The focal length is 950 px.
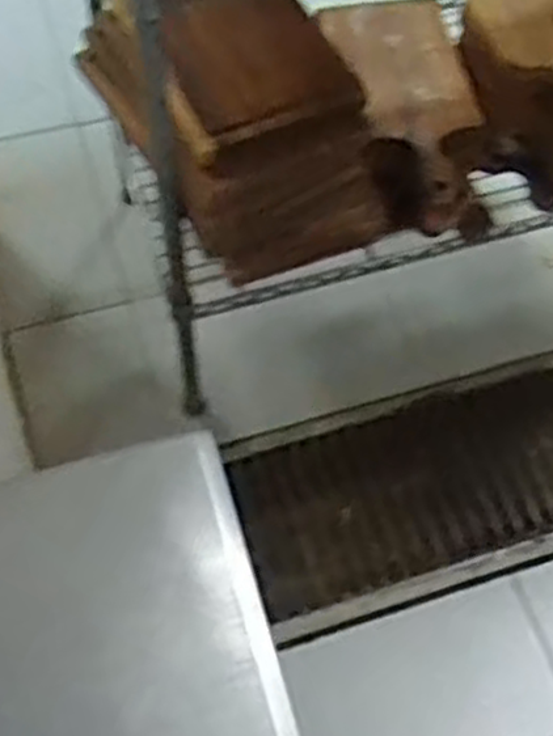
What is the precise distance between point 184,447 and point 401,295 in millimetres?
1118

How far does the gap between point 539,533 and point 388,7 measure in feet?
2.647

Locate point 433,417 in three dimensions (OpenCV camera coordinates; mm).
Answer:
(255, 79, 1550)

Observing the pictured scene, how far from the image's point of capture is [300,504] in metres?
1.507

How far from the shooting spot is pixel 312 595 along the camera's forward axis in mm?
1484

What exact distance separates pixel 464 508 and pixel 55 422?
66.0 cm

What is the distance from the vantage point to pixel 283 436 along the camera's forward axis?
1498 mm

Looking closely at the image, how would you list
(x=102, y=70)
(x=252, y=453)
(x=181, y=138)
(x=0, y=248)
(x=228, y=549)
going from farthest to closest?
1. (x=0, y=248)
2. (x=252, y=453)
3. (x=102, y=70)
4. (x=181, y=138)
5. (x=228, y=549)

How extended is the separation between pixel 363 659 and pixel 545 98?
30.86 inches

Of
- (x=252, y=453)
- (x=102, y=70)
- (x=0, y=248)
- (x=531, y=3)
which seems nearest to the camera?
(x=102, y=70)

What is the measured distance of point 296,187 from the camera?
3.458 ft

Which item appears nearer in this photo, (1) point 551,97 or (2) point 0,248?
(1) point 551,97

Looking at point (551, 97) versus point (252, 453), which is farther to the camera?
point (252, 453)

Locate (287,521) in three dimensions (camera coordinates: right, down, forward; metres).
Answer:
(0.018, 0.237, 1.499)

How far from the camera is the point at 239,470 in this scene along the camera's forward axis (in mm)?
1488

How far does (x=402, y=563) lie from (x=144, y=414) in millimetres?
469

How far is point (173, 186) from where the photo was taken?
1048 mm

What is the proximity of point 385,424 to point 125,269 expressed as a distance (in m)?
0.548

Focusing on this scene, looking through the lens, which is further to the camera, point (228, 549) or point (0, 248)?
point (0, 248)

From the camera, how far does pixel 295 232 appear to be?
1.122 metres

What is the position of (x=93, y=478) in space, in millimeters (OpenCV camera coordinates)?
(-92, 55, 492)

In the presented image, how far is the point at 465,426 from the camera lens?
156.1 cm

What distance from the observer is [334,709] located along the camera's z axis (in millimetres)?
1285
